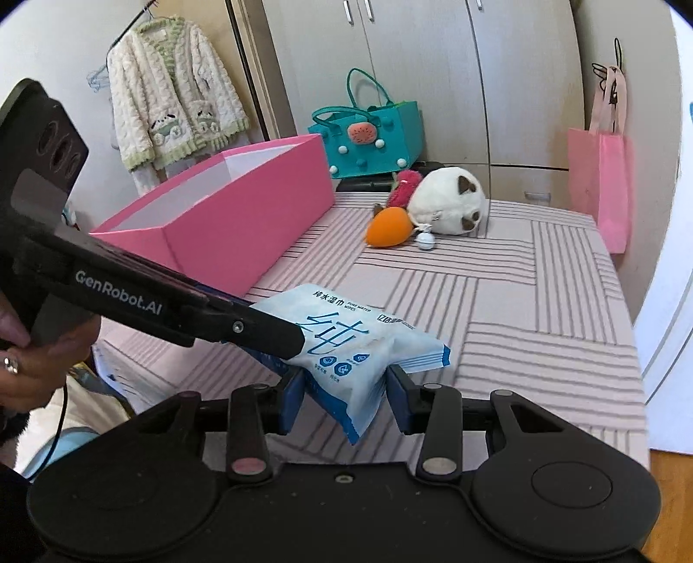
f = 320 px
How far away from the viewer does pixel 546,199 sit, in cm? 94cm from the camera.
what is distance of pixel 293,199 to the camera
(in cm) The depth is 38cm.
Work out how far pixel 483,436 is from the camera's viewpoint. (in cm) It's about 15cm away.
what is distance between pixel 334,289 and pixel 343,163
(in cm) Looks like 78cm.
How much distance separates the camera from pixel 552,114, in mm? 738mm or so.
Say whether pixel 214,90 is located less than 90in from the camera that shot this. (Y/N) Y
